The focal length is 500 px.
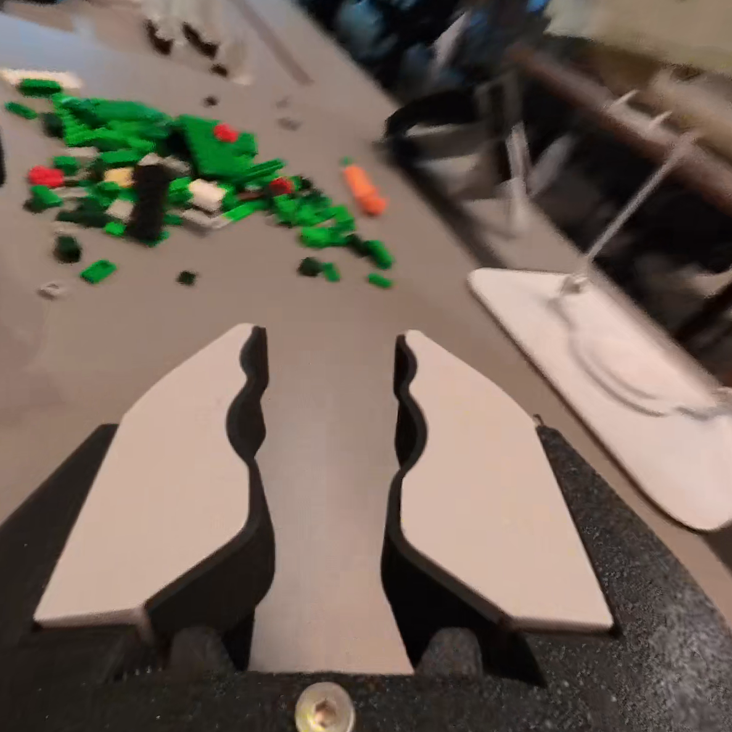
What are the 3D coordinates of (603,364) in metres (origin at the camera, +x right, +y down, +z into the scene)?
(0.162, 0.000, 0.360)

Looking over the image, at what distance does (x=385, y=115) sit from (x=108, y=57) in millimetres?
418

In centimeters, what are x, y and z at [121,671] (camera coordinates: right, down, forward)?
(-2.9, 3.6, 5.6)

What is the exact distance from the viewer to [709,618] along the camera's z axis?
0.07 m

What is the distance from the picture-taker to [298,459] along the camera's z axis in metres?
0.20

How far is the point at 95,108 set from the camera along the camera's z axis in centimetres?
30.7

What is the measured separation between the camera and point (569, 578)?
2.69 inches

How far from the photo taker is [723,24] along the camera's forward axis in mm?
261

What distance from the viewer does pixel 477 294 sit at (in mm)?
379

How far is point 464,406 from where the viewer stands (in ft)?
0.33

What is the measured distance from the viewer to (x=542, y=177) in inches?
94.73

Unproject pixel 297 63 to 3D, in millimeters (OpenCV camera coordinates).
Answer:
(-105, -444, 729)

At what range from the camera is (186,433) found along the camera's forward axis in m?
0.09
